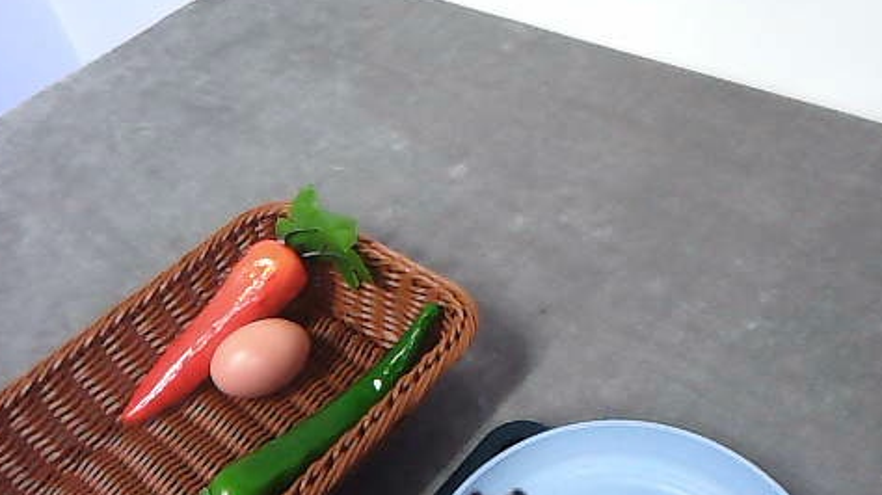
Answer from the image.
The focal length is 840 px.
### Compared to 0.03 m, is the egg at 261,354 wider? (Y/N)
Y

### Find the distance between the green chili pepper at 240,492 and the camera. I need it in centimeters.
I'd estimate 42.7 cm.

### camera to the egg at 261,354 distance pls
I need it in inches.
About 19.3 in.

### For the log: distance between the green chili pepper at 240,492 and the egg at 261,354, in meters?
roughly 0.092 m

